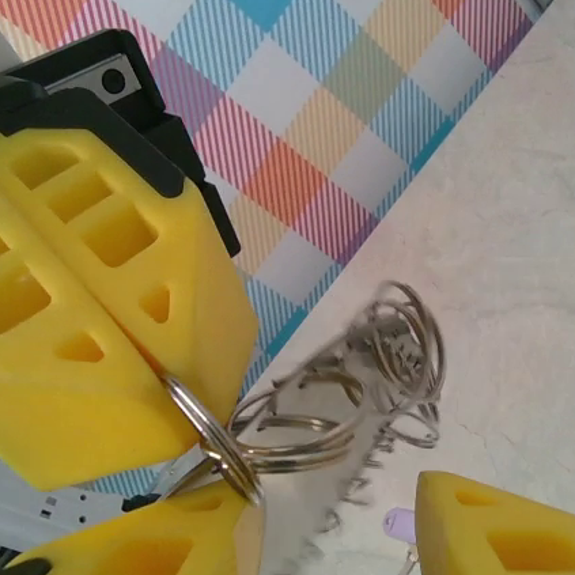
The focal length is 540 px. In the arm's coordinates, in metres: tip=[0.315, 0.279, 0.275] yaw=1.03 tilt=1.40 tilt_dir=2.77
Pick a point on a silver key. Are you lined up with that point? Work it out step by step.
Silver key: pixel (405, 574)
Spot straight below the gripper: (336, 499)
Error right in the picture ≈ -0.191 m (measured parallel to the ground, though from here the point appears right of the landing spot)
Error up in the picture ≈ 0.121 m (measured parallel to the ground, though from here the point appears below the landing spot)
Picture right, in the arm's axes = (cos(yaw), sin(yaw)) = (cos(1.03), sin(1.03)) = (0.515, 0.857)
Picture up, in the arm's axes = (-sin(yaw), cos(yaw)) = (-0.857, 0.515)
Move = error right × picture right + error up × picture up = -0.191 × (0.515, 0.857) + 0.121 × (-0.857, 0.515) = (-0.202, -0.101) m
Target = tip + move = (0.315, 0.279) + (-0.202, -0.101) = (0.113, 0.178) m
Length of the move = √((-0.202)² + (-0.101)²) = 0.226 m
Lined up (within 0.02 m)? 0.226 ≥ 0.02, so no
